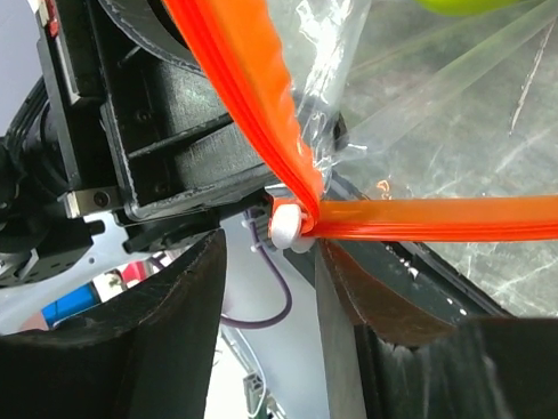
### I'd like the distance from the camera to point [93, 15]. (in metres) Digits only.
0.173

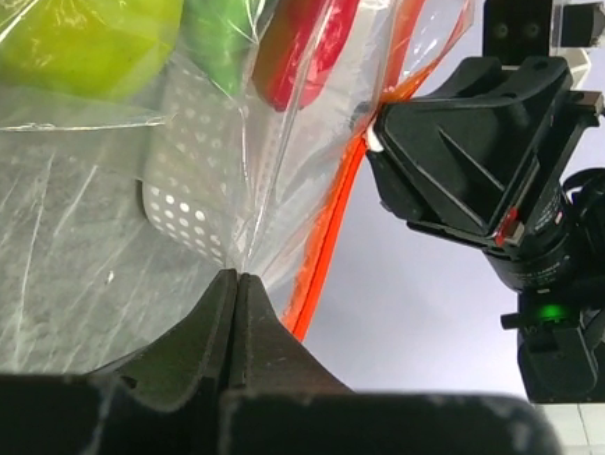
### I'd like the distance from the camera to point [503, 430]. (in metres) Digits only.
0.033

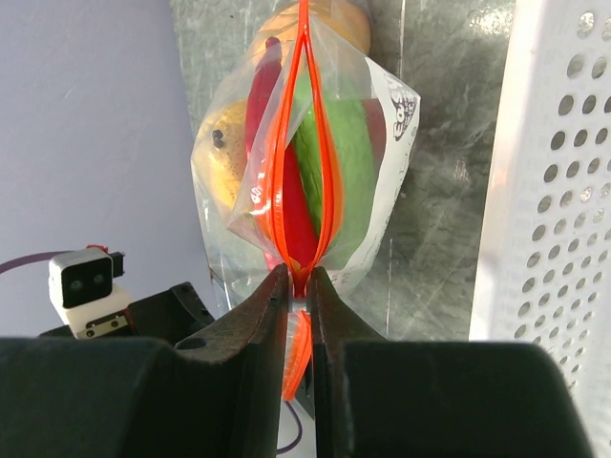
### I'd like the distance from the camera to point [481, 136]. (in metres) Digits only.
0.221

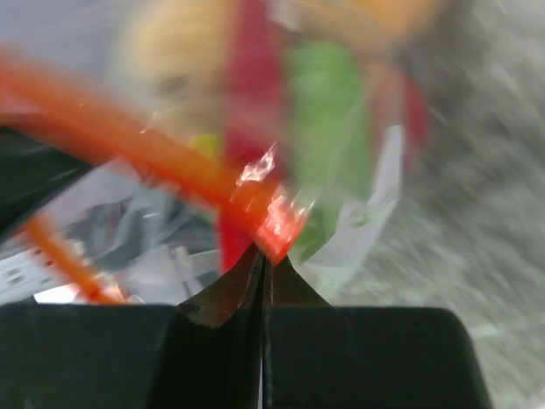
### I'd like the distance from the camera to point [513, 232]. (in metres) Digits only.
0.203

